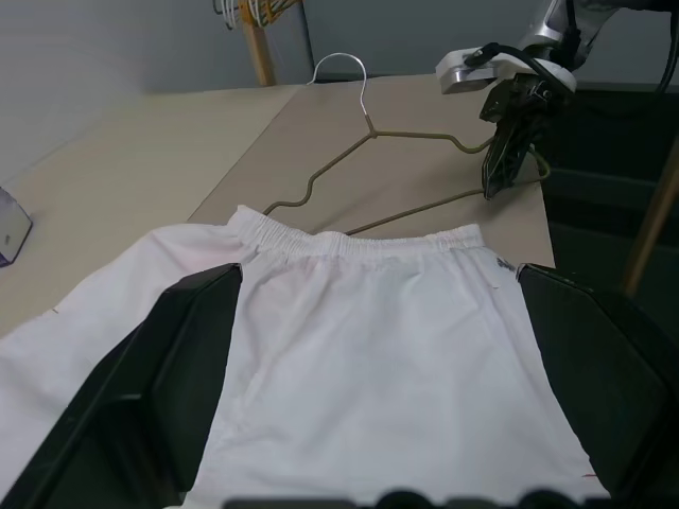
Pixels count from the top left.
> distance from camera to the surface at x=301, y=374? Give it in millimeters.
About 282 millimeters.
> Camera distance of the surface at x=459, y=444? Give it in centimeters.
About 23.5 centimeters.
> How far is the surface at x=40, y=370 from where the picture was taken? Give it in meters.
0.330 meters or so.
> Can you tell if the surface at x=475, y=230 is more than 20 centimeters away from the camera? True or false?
true
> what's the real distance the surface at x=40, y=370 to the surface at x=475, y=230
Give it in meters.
Best guess: 0.371 meters.
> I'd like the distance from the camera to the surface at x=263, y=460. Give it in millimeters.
Close to 244 millimeters.
